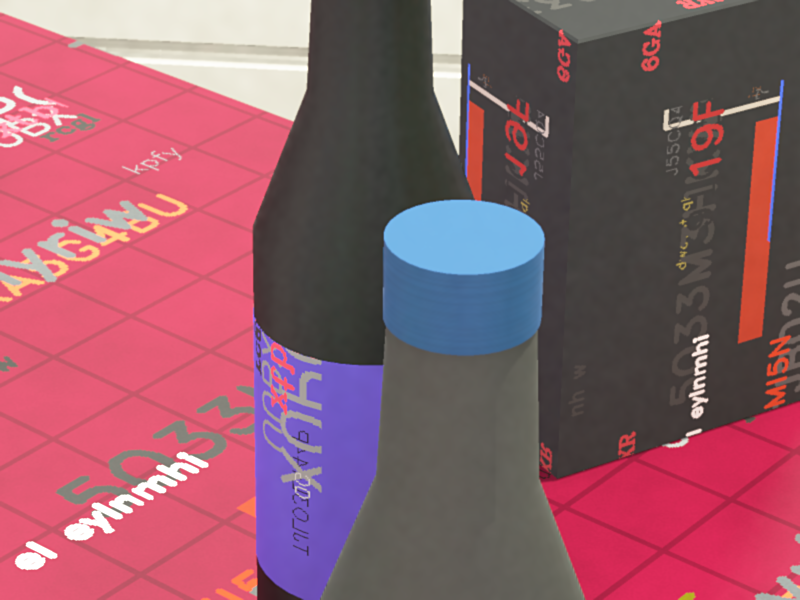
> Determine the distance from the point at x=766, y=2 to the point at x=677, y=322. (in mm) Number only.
105
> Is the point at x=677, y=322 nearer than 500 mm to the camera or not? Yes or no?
No.
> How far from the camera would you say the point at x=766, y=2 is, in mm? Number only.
850
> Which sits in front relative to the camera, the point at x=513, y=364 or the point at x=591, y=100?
point at x=513, y=364
